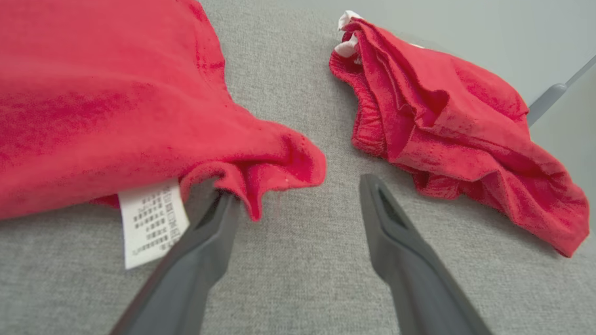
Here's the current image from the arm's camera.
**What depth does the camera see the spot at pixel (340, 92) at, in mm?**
227

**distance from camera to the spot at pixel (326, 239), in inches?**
6.0

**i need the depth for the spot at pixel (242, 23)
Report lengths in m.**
0.246

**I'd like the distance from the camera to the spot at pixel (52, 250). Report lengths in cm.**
11.4

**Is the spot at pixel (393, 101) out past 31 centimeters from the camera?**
No

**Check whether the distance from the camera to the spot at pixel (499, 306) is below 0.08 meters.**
No

